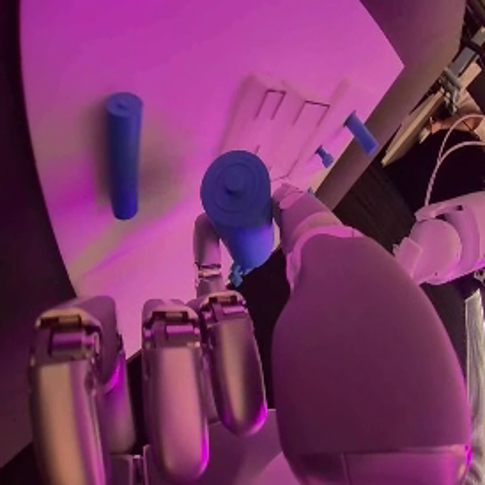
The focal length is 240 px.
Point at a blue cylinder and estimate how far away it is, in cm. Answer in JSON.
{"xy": [124, 153], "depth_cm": 7.8}
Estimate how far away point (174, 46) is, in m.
0.074
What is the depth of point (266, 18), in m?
0.089
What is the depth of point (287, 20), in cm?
9.7
